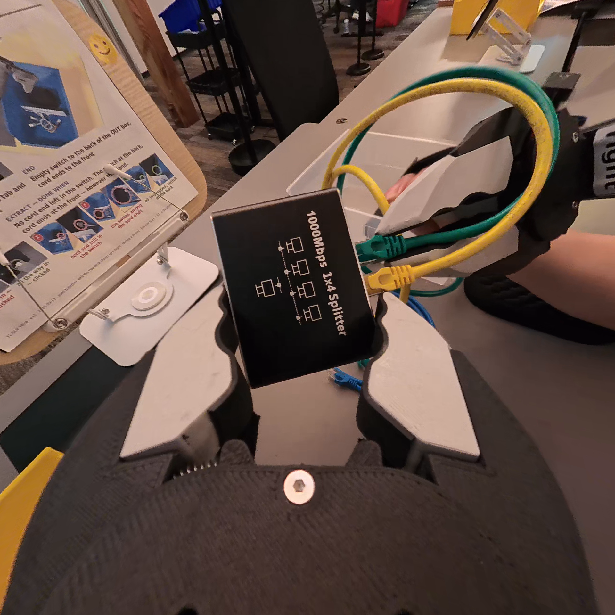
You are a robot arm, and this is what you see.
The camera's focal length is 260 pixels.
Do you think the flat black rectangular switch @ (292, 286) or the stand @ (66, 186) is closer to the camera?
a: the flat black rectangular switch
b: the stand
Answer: a
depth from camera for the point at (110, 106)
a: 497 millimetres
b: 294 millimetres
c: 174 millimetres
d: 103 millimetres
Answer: b
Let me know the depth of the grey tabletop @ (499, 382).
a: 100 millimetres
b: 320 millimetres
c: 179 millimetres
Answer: b
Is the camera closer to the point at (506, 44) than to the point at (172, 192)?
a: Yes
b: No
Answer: b
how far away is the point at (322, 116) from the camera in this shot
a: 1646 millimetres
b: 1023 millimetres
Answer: b
